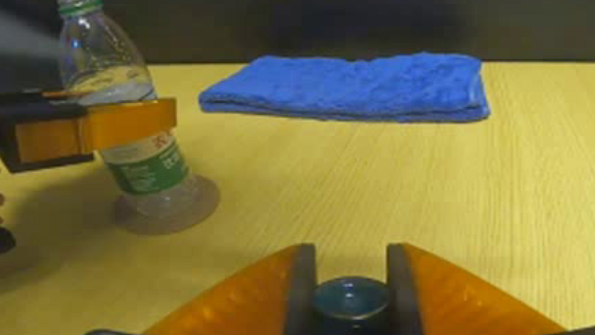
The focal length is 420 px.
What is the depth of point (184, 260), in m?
0.263
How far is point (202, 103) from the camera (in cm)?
49.8
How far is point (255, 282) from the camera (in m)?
0.114
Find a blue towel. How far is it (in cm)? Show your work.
Position in the image: (421, 85)
Edges: (211, 87), (483, 87)
Size in pixels = 483 - 211 = 272 px
True size ≈ 33.3 cm
Distance = focal length * true size / size in pixels = 420 * 33.3 / 272 = 51.4 cm
